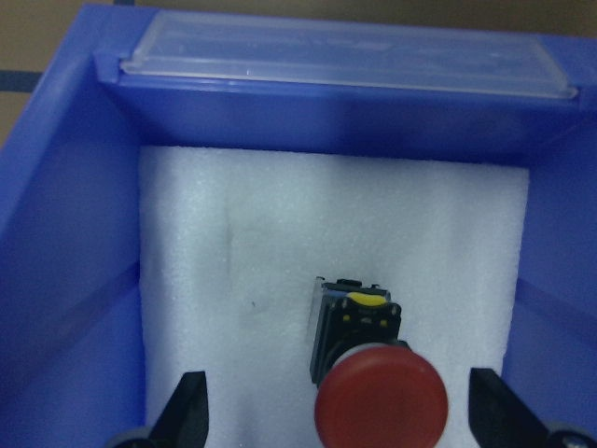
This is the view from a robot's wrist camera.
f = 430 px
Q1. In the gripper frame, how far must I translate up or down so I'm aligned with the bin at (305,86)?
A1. up 0.106 meters

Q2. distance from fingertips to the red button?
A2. 0.042 meters

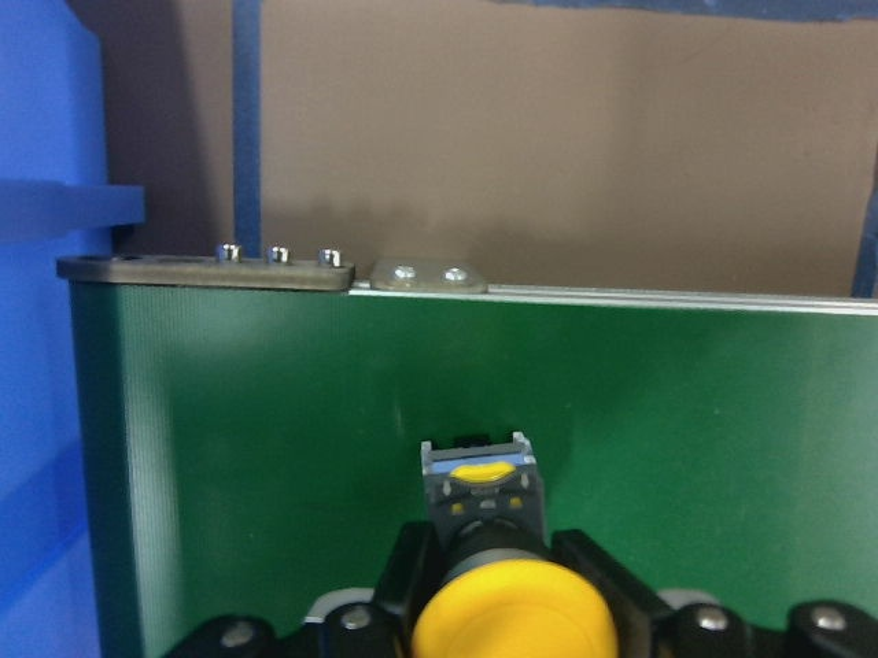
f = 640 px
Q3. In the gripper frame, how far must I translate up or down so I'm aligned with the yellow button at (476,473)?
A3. up 0.020 meters

